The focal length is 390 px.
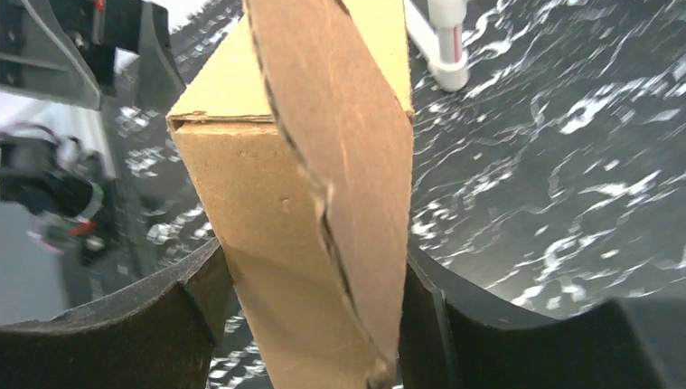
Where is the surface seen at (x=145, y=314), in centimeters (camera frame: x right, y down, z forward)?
(-3.9, 2.3, 7.5)

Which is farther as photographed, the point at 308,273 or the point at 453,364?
the point at 308,273

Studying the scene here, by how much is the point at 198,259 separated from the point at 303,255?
0.100ft

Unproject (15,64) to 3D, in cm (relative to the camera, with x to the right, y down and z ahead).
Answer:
(-23.9, -9.5, 27.7)

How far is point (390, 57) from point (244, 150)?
5.4 centimetres

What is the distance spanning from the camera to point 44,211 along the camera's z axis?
520 millimetres

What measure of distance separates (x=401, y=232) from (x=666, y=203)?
0.392 meters

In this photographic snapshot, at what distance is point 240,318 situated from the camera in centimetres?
45.5

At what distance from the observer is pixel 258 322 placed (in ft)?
0.450

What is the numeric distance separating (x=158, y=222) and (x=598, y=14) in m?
0.617

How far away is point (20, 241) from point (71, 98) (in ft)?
1.644

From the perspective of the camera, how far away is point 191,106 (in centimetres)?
9.7

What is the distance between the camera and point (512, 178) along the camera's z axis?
1.377 feet

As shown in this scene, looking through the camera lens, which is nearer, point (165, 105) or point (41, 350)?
point (41, 350)

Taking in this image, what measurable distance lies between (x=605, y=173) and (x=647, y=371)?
429 millimetres

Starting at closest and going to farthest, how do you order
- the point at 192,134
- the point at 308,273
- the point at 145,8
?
the point at 192,134
the point at 308,273
the point at 145,8

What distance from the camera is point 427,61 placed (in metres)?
0.488

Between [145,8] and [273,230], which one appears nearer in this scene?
[273,230]

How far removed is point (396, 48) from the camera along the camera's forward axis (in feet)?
0.404

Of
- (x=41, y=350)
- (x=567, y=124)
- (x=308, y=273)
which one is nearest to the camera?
(x=41, y=350)

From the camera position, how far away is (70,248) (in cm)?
57.3

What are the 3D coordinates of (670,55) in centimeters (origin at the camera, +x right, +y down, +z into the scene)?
(34.3, -14.5, 41.7)

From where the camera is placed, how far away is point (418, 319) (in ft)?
0.351
